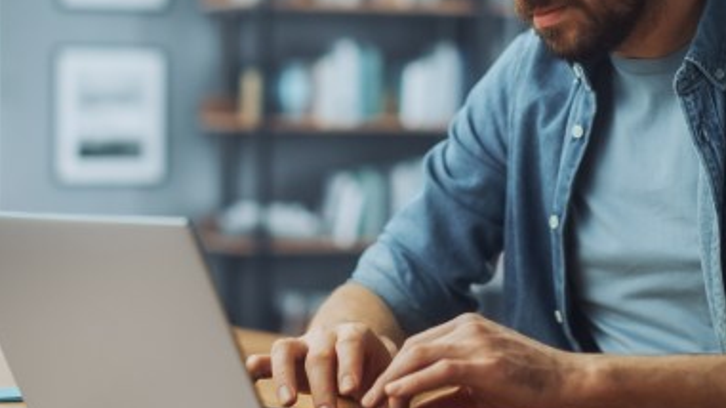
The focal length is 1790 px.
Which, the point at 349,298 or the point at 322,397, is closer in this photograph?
the point at 322,397

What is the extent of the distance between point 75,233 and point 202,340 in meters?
0.16

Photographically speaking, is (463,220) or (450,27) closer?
(463,220)

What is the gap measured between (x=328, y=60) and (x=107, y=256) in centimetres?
503

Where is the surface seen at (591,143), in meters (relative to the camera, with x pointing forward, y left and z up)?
(2.19, -0.28, 0.07)

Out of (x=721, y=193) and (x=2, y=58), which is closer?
(x=721, y=193)

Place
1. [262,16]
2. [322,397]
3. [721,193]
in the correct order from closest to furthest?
[322,397] < [721,193] < [262,16]

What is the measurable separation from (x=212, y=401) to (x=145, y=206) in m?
5.17

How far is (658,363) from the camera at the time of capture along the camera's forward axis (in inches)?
62.9

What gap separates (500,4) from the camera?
21.3ft

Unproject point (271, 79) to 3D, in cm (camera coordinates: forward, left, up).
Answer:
(625, 32, 44)

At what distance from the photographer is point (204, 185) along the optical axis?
22.0ft

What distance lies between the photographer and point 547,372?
5.17 feet

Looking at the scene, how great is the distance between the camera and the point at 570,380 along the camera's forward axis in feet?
5.17

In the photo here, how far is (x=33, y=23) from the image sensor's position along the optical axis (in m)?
6.47

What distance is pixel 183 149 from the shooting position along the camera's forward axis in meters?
6.67

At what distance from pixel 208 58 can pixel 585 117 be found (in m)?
4.59

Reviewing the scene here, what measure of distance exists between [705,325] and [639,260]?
110 millimetres

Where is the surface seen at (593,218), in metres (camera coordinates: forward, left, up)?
(2.18, -0.28, -0.02)

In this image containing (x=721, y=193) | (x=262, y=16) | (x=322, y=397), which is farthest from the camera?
(x=262, y=16)

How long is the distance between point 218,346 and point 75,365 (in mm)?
237

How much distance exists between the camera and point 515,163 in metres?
2.27

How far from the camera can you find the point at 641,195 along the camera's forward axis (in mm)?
2135
